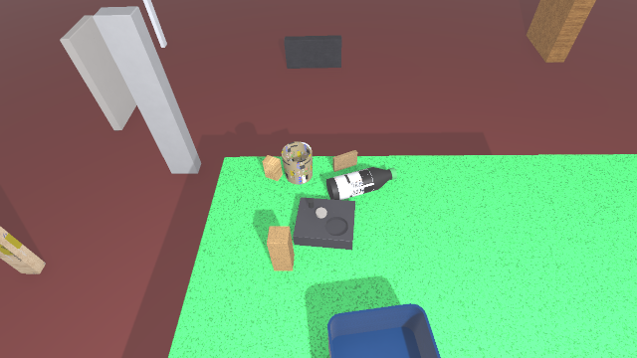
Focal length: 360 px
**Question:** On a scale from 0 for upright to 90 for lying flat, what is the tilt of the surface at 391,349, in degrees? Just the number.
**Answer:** 90

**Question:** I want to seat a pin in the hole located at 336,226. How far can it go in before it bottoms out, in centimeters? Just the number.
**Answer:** 1

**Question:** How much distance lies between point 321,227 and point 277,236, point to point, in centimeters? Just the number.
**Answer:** 14

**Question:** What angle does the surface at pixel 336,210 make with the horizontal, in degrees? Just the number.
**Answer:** 0

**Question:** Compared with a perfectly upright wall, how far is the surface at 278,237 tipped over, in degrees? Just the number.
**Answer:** 90

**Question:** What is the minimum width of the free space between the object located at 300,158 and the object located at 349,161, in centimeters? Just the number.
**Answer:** 5

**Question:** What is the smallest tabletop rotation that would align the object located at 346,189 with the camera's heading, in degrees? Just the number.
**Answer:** 75

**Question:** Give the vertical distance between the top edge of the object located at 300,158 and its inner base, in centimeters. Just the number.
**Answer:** 8

